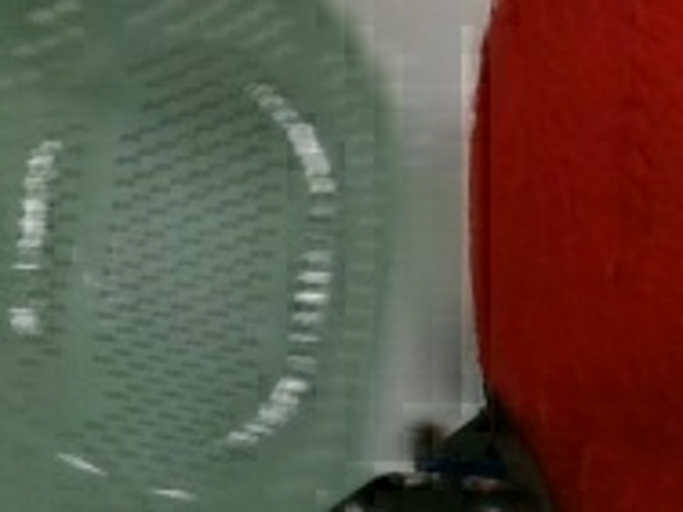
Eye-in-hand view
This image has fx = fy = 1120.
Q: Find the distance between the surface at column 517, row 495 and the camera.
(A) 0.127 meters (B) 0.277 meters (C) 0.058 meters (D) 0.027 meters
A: A
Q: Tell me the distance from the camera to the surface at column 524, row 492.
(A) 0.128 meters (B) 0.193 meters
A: A
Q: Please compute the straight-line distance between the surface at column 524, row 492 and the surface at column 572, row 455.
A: 0.009 meters.
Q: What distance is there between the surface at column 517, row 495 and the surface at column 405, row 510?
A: 0.014 meters.
